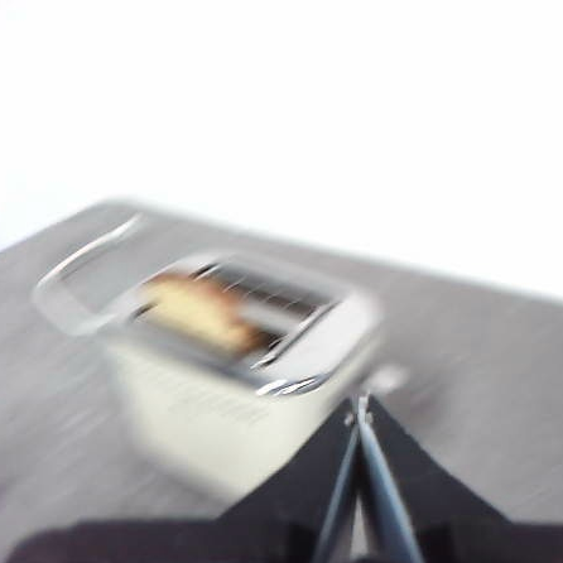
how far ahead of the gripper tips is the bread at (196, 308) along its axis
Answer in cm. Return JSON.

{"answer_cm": 35.9}

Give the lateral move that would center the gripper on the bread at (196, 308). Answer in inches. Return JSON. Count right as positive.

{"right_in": -5.7}

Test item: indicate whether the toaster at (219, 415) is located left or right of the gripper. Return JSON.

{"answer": "left"}

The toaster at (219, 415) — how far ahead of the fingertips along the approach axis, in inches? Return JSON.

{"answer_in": 12.3}

